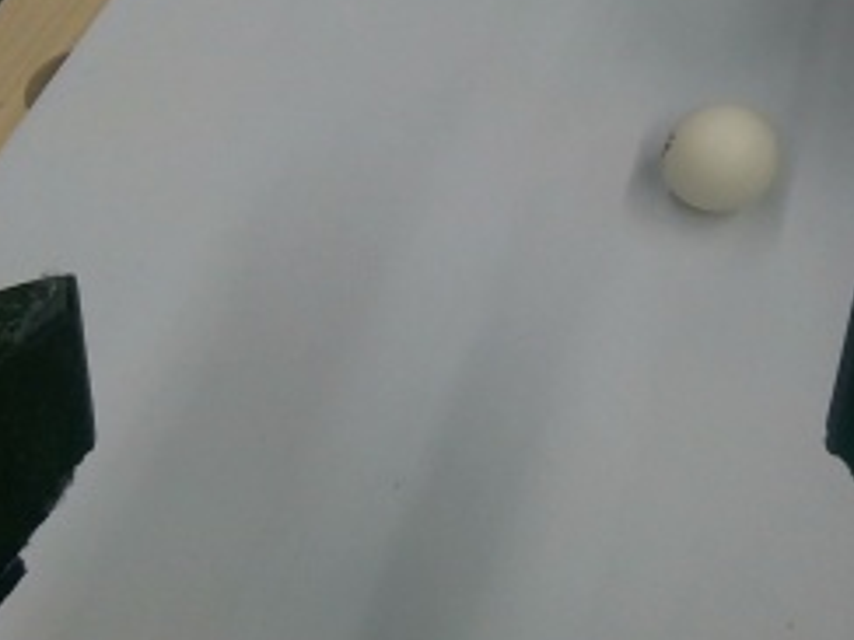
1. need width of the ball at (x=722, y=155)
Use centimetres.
4.2
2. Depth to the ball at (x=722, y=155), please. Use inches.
10.5
